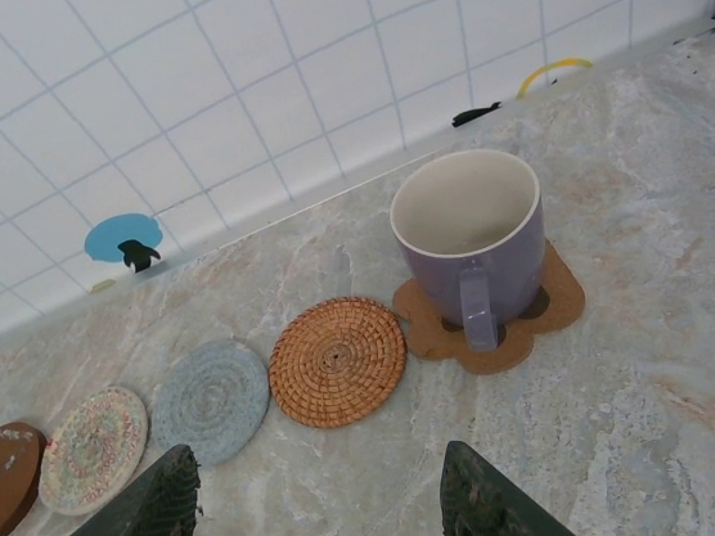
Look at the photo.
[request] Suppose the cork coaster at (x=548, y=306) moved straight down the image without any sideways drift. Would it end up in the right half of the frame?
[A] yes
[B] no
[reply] A
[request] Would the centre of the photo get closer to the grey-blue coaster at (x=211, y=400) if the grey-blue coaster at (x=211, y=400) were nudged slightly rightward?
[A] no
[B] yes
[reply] B
